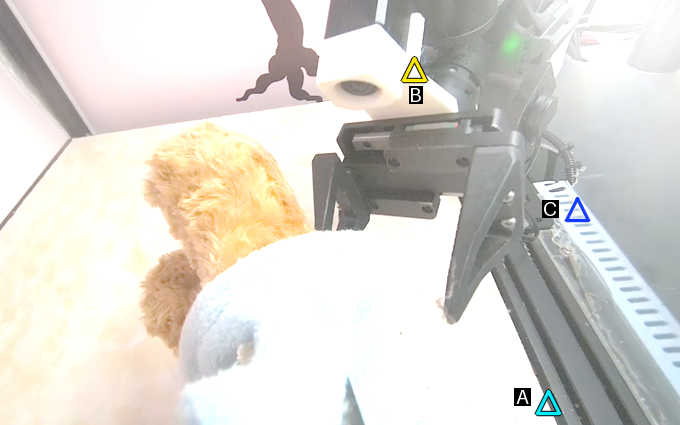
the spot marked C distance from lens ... 16.8 inches
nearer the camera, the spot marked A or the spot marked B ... the spot marked B
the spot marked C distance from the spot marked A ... 8.7 inches
